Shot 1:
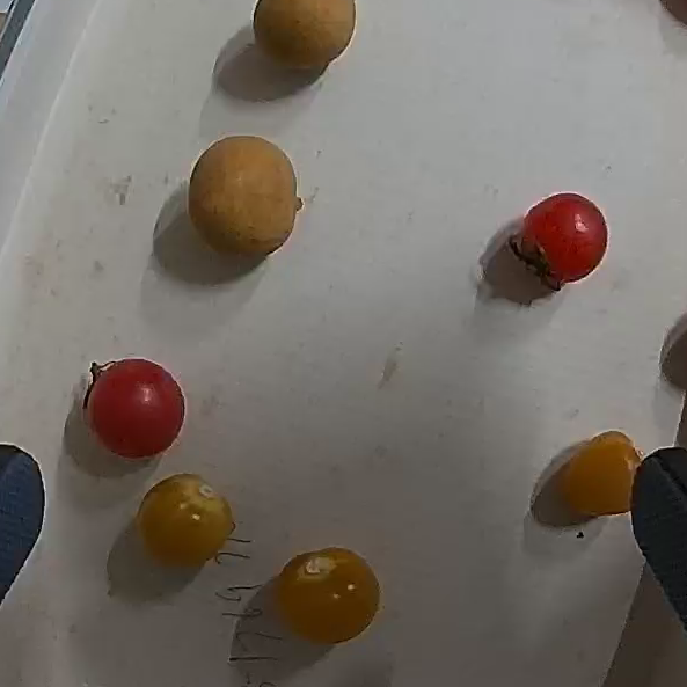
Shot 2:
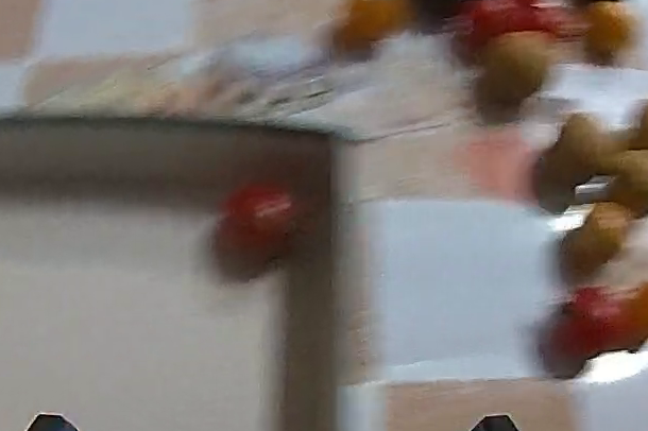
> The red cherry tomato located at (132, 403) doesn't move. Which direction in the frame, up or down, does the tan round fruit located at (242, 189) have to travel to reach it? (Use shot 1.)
down
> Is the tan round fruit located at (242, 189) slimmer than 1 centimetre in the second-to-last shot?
Nope
